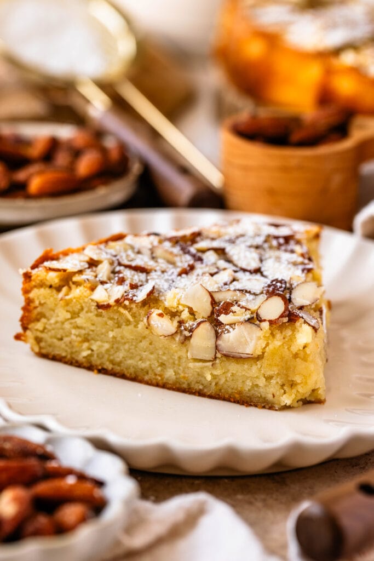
The pile of almonds @ (297, 127) and the roasted almond @ (68, 491): which of them is farther from the lens?
Answer: The pile of almonds, it's more distant.
Let me know whether the toasted sliced almond @ (239, 341) exceeds 3 cm in width. (yes/no)
Answer: no
Before I go further, how long is the pile of almonds @ (297, 127), in centimetres?
Answer: That's around 5.2 cm.
Longest side of the roasted almond @ (68, 491) — how long, in centimetres?
Answer: That's around 1.9 cm.
